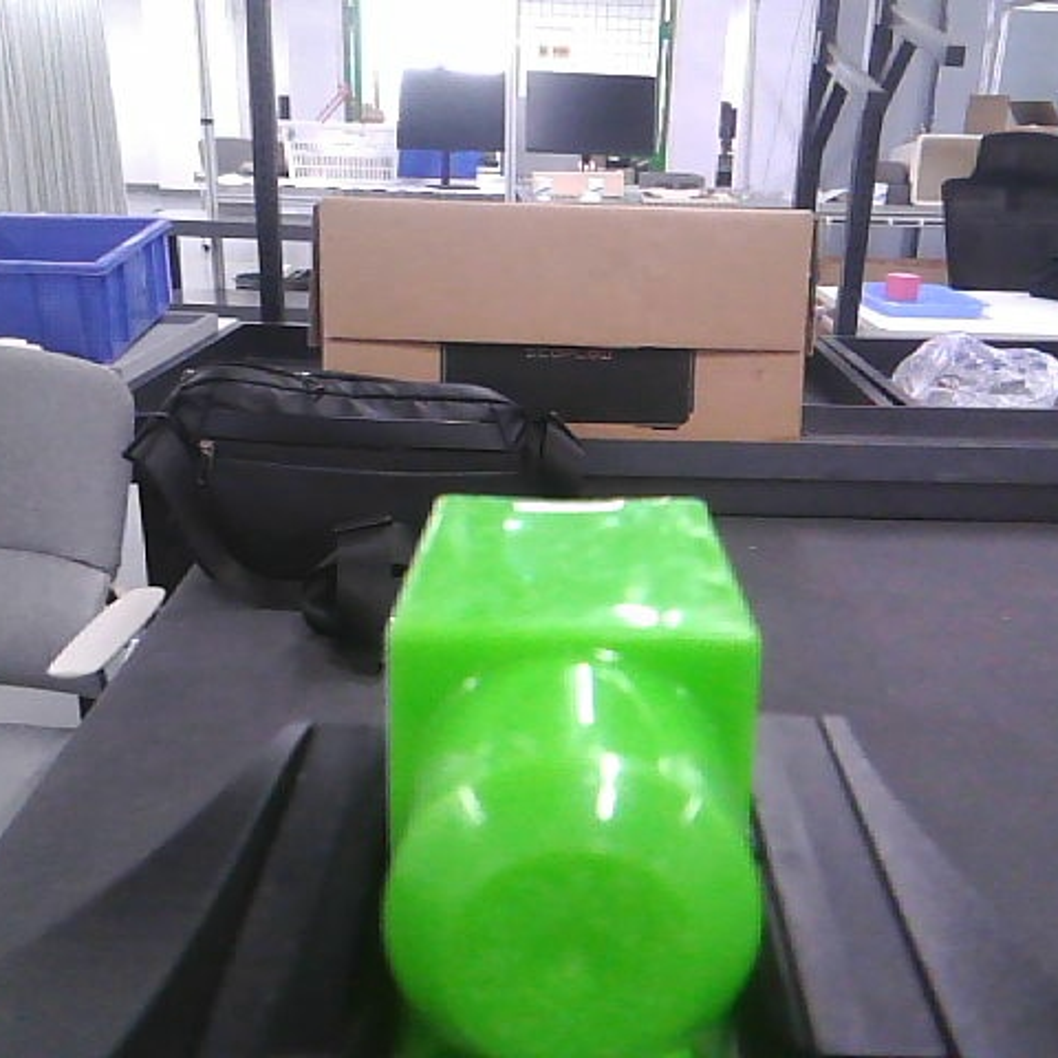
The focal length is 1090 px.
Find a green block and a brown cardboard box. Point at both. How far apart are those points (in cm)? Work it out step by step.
Green block: pixel (574, 898), depth ≈ 7.5 cm
Brown cardboard box: pixel (422, 276), depth ≈ 98.1 cm
Difference in the image plane ≈ 24.1 cm
Depth difference = 98.1 − 7.5 = 90.6 cm
Straight-line distance = √(difference in the image plane² + depth difference²) = √(24.1² + 90.6²) = 93.8 cm
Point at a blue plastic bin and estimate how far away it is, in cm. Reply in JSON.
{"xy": [73, 285], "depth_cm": 151.0}
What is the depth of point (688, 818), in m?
0.077
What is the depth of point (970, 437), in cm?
126.1
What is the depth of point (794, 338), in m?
1.009
